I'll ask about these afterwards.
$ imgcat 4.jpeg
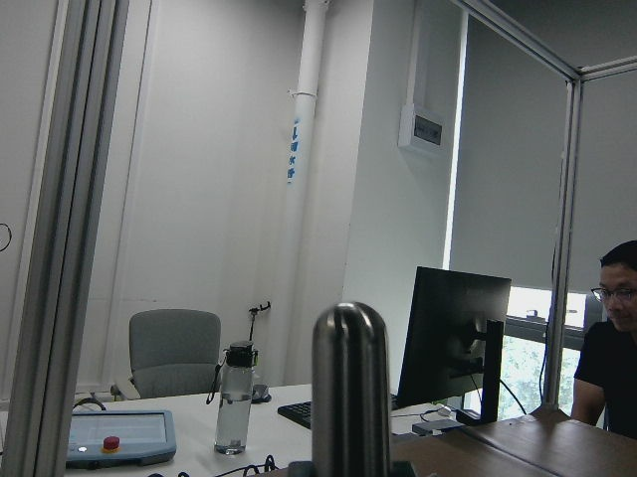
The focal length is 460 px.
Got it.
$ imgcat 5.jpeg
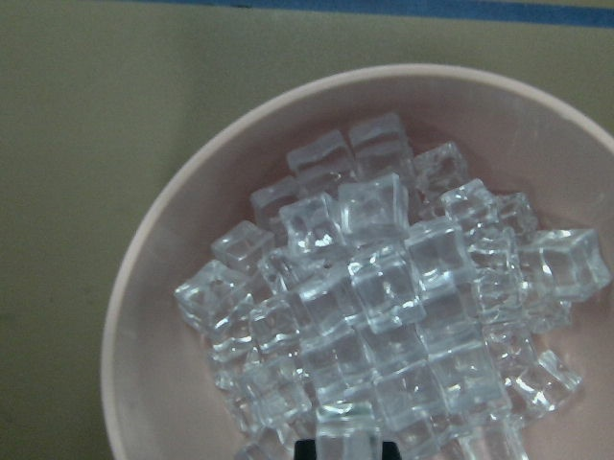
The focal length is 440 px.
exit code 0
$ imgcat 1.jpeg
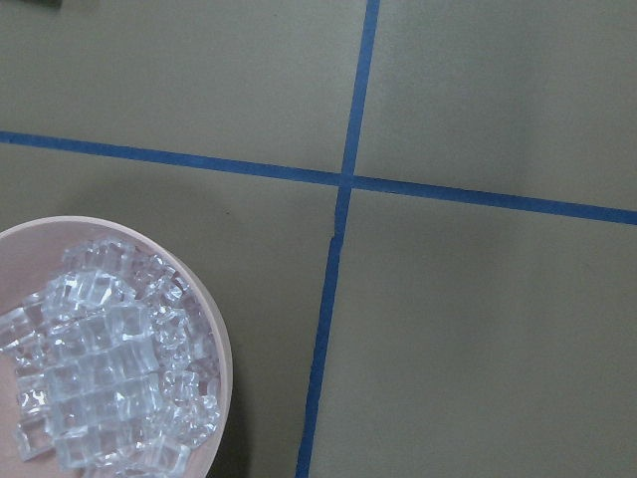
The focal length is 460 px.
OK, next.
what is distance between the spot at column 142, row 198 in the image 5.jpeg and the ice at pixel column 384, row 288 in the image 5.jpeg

Around 0.4 ft.

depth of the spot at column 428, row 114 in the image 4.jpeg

Around 9.2 ft.

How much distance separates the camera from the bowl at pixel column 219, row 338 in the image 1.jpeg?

Around 0.9 ft.

